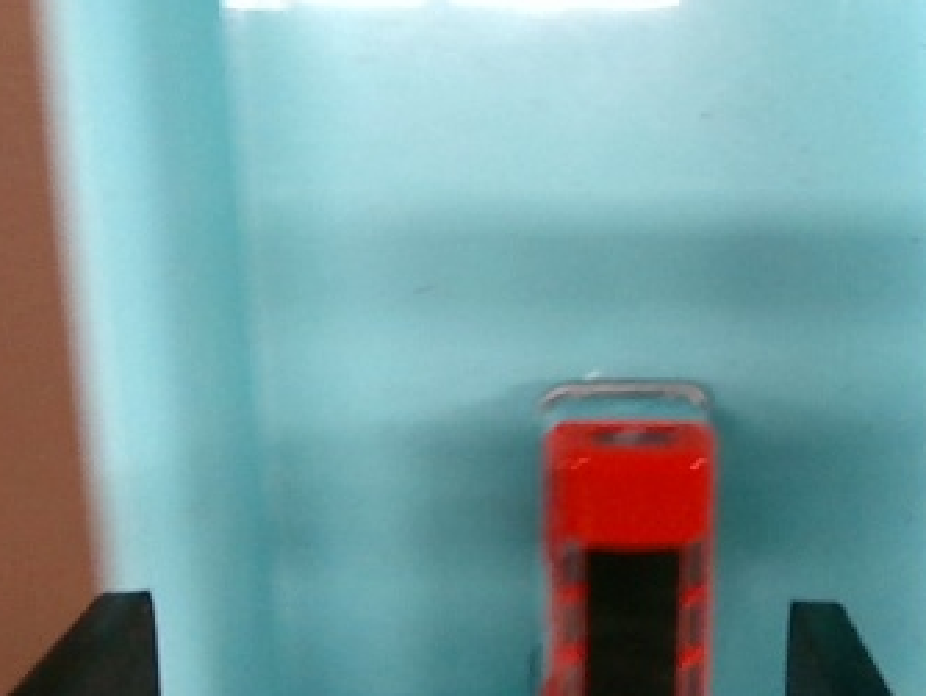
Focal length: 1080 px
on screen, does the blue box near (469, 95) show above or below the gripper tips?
Above.
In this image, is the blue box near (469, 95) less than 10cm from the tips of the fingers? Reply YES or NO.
NO.
